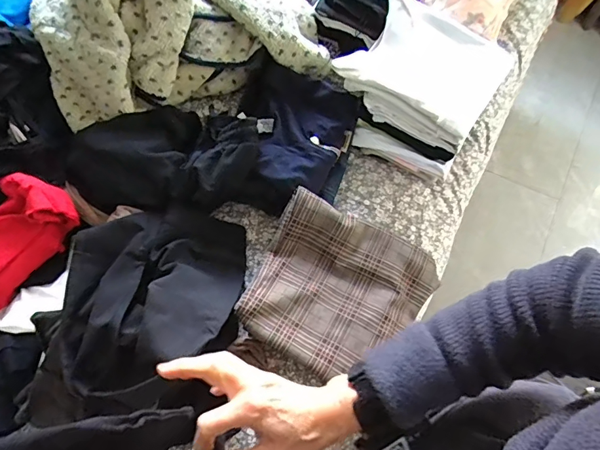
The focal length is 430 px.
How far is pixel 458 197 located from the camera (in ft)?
3.05

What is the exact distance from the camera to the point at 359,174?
2.972 ft

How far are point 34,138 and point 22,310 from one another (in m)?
0.32

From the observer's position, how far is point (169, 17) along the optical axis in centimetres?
77.8

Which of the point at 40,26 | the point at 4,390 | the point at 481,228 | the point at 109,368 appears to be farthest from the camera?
the point at 481,228

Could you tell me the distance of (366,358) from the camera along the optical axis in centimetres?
38.2

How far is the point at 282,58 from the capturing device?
2.855 feet

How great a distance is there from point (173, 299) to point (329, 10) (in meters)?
0.66

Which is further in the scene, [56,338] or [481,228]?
[481,228]

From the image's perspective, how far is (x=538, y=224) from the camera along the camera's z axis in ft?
4.59

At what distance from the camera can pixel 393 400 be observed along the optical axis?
1.162 feet

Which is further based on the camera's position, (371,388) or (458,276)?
(458,276)

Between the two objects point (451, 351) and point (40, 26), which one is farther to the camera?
point (40, 26)

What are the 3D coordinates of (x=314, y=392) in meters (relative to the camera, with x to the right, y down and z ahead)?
(0.013, 0.153, 0.397)

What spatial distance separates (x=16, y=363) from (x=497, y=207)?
132.1 centimetres

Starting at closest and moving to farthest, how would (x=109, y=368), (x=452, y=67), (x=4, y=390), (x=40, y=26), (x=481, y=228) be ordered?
(x=109, y=368) → (x=4, y=390) → (x=40, y=26) → (x=452, y=67) → (x=481, y=228)

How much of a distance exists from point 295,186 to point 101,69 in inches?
16.10

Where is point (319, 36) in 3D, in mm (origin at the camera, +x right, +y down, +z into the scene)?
(44, -419, 963)

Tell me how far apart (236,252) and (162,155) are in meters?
0.22

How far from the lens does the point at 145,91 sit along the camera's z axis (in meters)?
0.83

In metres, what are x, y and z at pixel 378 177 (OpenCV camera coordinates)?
(0.164, -0.099, 0.903)

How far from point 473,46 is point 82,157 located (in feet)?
2.59

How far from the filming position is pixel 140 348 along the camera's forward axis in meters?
0.65
